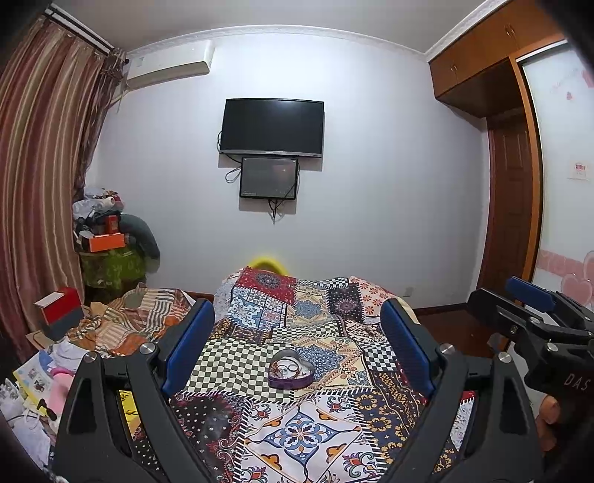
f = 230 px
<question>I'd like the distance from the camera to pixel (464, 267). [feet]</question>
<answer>6.0</answer>
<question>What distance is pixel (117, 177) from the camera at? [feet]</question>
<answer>4.9</answer>
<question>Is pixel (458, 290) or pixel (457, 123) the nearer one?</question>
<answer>pixel (457, 123)</answer>
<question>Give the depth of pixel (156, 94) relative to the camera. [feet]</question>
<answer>4.6</answer>
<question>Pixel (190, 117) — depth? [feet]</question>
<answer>4.8</answer>
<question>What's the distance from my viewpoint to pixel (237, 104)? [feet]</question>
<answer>4.6</answer>
